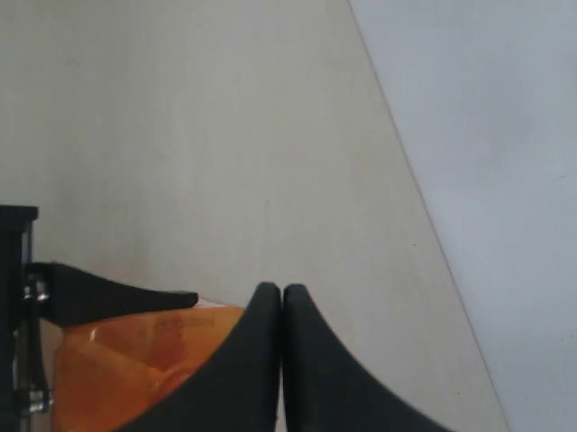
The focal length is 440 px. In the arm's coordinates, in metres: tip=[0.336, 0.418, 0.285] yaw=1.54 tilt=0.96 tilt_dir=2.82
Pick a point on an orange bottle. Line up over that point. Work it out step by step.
Orange bottle: pixel (143, 360)
Where the gripper would land: (146, 406)
Gap right in the picture ≈ -0.026 m
Gap up in the picture ≈ -0.001 m
Picture right, in the arm's axes = (cos(yaw), sin(yaw)) = (cos(1.54), sin(1.54)) = (0.031, 1.000)
Picture up, in the arm's axes = (-sin(yaw), cos(yaw)) = (-1.000, 0.031)
Move = gap right * picture right + gap up * picture up = -0.026 * (0.031, 1.000) + (-0.001) * (-1.000, 0.031) = (0.000, -0.026) m
Goal = tip + move = (0.336, 0.418) + (0.000, -0.026) = (0.336, 0.392) m
Length of the move = sqrt(0.000^2 + (-0.026)^2) = 0.026 m
Already lined up (within 0.02 m)? 0.026 >= 0.02, so no
